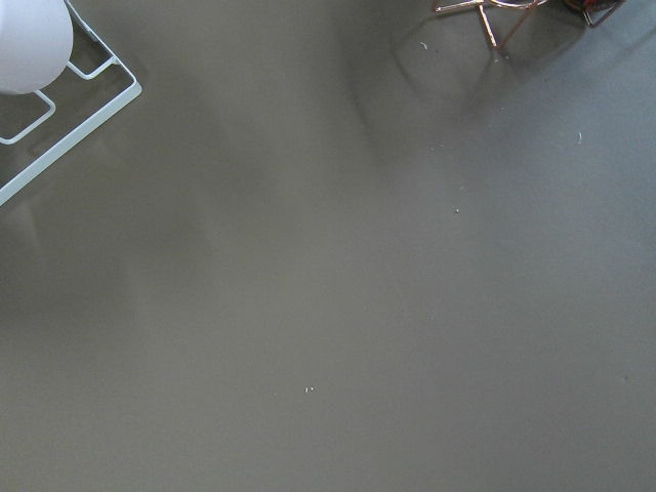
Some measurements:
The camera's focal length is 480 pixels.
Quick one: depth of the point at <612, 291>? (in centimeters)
approximately 36.9 centimeters

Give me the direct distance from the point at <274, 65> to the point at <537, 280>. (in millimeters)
approximately 262 millimeters

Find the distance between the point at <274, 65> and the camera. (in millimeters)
approximately 371 millimeters

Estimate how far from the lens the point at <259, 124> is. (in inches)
approximately 14.3 inches

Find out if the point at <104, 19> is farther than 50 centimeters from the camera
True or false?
false

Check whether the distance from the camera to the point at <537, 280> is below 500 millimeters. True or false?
true

